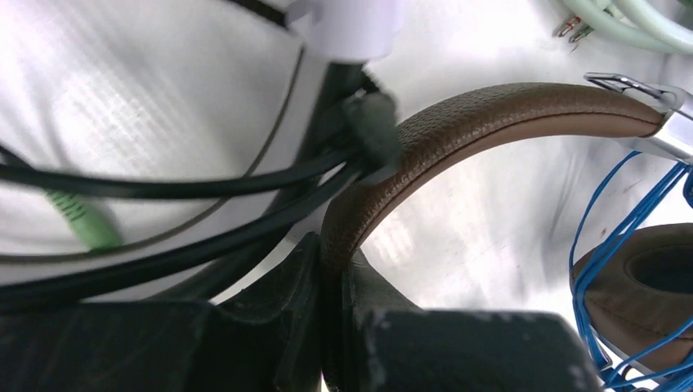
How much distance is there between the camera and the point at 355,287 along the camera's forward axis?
0.088 meters

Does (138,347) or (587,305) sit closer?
(138,347)

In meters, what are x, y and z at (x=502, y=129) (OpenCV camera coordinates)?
(0.043, -0.019, 0.095)

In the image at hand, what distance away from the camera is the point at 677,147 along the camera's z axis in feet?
0.362

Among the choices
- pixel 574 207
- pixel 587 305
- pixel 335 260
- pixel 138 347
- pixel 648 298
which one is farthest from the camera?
pixel 574 207

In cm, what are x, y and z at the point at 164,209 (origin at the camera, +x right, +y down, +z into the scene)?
(-6.5, 0.3, 12.7)

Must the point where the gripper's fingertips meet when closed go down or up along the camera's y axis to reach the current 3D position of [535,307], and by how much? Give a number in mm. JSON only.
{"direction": "down", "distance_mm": 49}

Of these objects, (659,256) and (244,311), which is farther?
(659,256)

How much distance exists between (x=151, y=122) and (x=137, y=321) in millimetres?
99

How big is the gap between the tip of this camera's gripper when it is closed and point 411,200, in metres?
0.039

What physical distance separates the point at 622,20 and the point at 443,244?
0.387 feet

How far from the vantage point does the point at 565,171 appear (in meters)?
0.176

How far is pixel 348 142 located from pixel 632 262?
0.154 metres

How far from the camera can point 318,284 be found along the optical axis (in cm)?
10.8

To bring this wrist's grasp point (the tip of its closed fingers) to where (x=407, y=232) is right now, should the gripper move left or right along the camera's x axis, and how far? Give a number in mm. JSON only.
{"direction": "right", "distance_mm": 34}

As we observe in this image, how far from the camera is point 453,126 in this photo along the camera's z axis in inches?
3.73

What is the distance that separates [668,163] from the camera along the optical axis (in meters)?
0.195

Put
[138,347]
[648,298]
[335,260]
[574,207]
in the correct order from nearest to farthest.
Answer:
1. [138,347]
2. [335,260]
3. [648,298]
4. [574,207]

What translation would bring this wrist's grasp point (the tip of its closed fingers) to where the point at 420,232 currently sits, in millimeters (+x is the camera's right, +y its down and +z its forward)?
(41, -2, 16)

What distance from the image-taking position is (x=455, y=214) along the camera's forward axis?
16.7cm

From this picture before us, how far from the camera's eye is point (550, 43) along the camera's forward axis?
0.468ft

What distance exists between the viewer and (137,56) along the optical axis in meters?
0.105

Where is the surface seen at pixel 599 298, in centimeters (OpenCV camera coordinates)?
(11.1, 4.3, 15.2)

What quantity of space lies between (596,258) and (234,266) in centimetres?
15.6

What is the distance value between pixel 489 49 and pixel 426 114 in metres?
0.054

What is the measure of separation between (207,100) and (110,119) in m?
0.030
